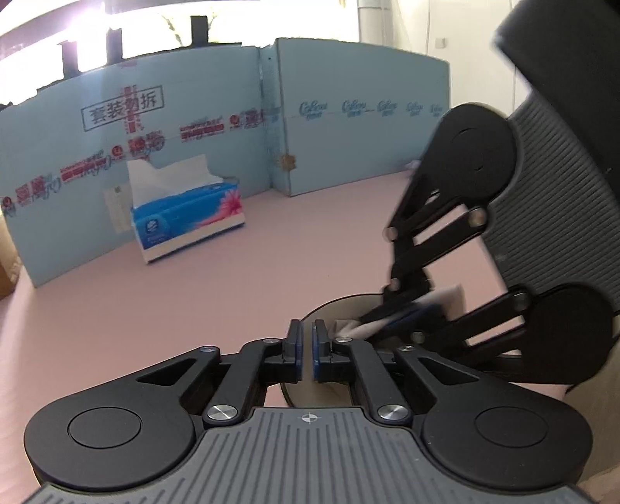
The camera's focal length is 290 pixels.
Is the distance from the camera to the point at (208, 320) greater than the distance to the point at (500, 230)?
yes
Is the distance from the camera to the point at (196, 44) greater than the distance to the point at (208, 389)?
yes
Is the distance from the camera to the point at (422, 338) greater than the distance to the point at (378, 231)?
no
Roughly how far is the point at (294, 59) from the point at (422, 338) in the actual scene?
They're about 44.7 cm apart.
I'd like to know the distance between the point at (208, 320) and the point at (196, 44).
I get 51.4 cm.
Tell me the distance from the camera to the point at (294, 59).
Roughly 38.8 cm from the viewpoint.
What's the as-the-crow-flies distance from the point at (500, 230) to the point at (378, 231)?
Around 28.3 cm, point to point.
